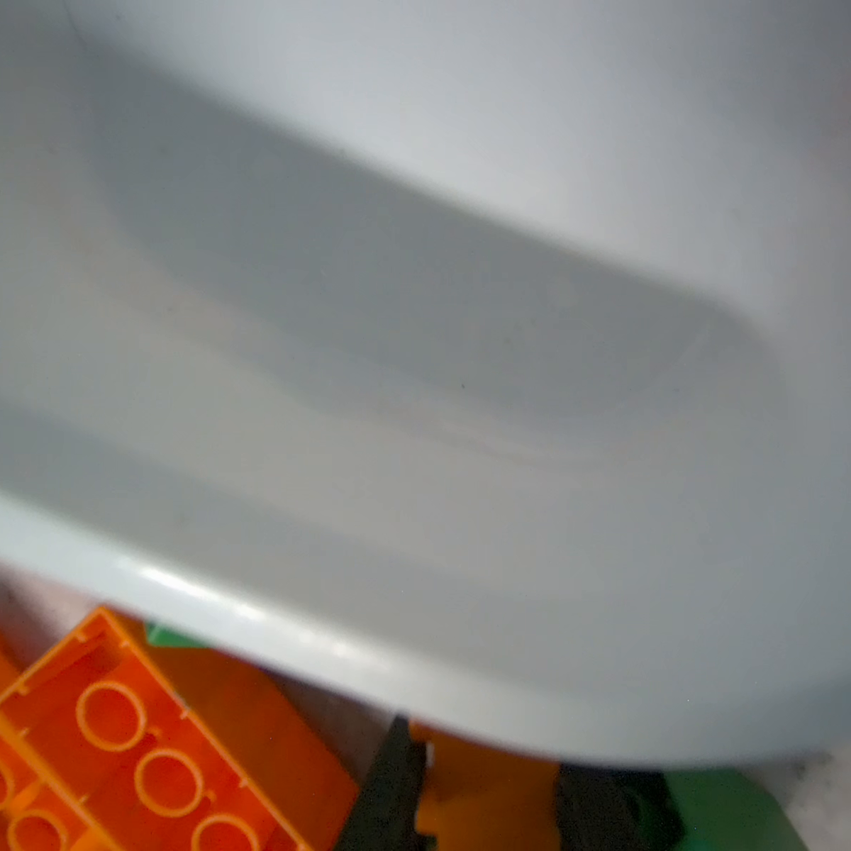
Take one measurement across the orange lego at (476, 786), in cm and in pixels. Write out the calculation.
True size ≈ 2.1 cm
Edge pixels: (422, 786), (554, 786)
Apparent size = 554 − 422 = 132 px
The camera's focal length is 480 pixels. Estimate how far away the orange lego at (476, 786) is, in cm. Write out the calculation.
Depth = focal length × true size / apparent size = 480 × 2.1 / 132 = 7.6 cm
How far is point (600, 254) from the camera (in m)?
0.092
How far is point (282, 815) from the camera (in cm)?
9.1
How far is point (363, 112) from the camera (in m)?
0.090
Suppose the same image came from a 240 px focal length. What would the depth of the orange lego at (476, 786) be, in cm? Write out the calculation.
Depth = focal length × true size / apparent size = 240 × 2.1 / 132 = 3.8 cm
